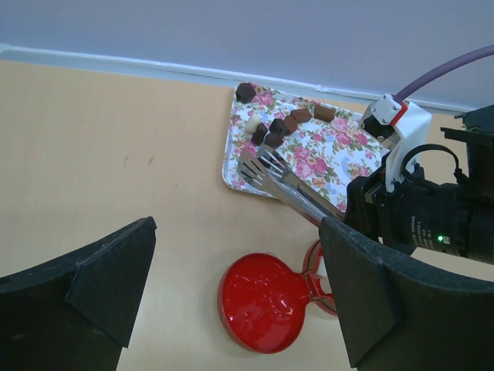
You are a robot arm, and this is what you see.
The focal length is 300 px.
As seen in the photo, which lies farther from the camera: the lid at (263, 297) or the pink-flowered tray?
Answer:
the pink-flowered tray
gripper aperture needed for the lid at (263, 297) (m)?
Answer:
0.112 metres
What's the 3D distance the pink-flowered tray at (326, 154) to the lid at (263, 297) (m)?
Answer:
0.270 metres
